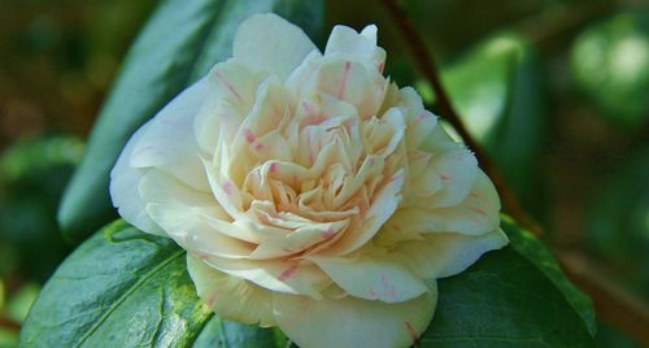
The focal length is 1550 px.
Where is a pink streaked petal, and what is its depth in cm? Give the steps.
Pixel: (271, 44)
Edge pixels: (235, 37), (316, 49)
Span in the image = √((316 - 235)² + (49 - 37)²) = 82 px
Physical span ≈ 1.7 cm
Depth = focal length · physical span / span in the image = 1550 · 1.7 / 82 = 32.1 cm
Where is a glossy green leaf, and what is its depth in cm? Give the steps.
Pixel: (502, 108)
Edge pixels: (483, 43), (535, 212)
Span in the image = √((535 - 483)² + (212 - 43)²) = 177 px
Physical span ≈ 5.7 cm
Depth = focal length · physical span / span in the image = 1550 · 5.7 / 177 = 49.9 cm
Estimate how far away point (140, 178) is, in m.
0.310
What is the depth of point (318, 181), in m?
0.298
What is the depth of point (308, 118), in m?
0.301
